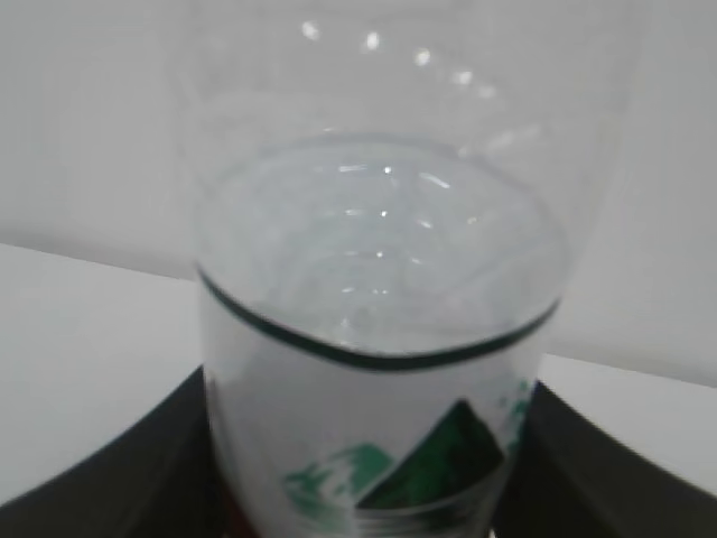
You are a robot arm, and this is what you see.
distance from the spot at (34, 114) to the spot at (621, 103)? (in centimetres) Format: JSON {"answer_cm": 34.1}
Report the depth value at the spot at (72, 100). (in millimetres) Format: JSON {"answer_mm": 336}
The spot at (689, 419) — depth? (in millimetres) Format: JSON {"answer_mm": 293}
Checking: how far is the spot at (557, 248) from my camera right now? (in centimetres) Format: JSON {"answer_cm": 30.8}
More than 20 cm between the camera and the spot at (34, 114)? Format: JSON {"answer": true}
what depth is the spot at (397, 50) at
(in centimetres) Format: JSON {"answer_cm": 26.6}
